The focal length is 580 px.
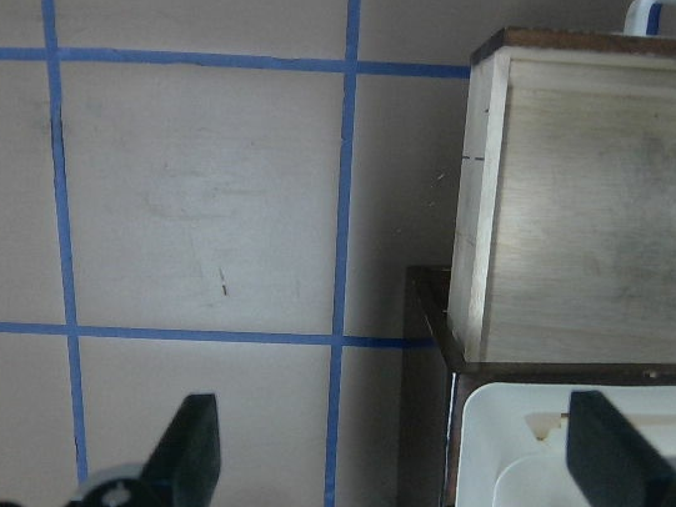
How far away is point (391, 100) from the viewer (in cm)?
50.5

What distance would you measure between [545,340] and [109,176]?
39.5 centimetres

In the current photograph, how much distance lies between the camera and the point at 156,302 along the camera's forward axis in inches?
21.68

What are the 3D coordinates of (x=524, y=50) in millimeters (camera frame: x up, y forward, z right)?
(118, 334, 108)

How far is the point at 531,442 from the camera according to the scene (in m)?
0.28

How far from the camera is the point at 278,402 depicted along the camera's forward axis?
1.872 ft

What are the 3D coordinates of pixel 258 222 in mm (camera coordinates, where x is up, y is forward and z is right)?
(28, 534, -74)

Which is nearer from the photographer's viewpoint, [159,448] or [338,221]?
[159,448]

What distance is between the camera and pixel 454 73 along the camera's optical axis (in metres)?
0.50

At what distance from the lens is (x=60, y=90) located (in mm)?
512

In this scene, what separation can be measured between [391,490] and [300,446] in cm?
10.5

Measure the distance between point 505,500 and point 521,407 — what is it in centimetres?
6.6

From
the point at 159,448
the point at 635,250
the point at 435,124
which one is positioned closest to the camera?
the point at 159,448

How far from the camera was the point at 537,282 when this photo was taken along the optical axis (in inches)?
14.68

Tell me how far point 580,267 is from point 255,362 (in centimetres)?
31.9

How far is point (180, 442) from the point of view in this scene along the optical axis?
12.5cm

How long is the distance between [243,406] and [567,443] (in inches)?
18.11

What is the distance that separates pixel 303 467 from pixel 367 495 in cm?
7.3

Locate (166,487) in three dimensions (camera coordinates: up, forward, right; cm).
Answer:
(-4.5, 11.1, -3.3)

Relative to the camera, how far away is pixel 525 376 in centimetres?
35.4

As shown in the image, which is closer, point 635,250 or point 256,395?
point 635,250

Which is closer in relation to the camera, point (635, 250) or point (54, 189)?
point (635, 250)

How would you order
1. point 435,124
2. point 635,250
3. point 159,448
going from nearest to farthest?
1. point 159,448
2. point 635,250
3. point 435,124
